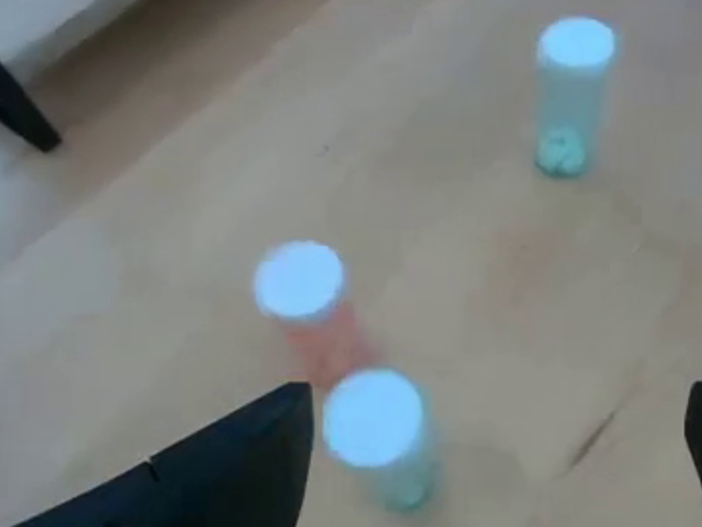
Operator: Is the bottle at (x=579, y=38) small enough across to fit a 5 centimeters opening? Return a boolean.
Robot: True
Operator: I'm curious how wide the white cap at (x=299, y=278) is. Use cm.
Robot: 2.7
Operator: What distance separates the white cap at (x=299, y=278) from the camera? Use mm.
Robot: 185
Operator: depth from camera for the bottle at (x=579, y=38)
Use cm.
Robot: 22.8
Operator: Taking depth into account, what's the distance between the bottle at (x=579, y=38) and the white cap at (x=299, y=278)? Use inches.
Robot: 5.3
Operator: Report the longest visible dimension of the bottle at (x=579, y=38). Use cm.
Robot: 6.4
